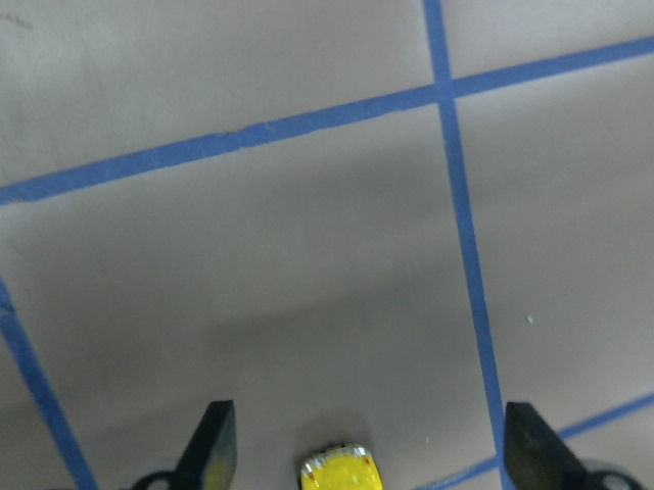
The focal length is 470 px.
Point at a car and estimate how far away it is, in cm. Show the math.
Location: (343, 467)
Endpoints: (301, 467), (376, 467)
Apparent span = 376 − 301 = 75 px
Real span ≈ 4.6 cm
Depth = focal length × real span / apparent span = 470 × 4.6 / 75 = 28.8 cm
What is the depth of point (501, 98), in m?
0.257
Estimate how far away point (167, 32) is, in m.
0.214
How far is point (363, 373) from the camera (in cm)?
27.7
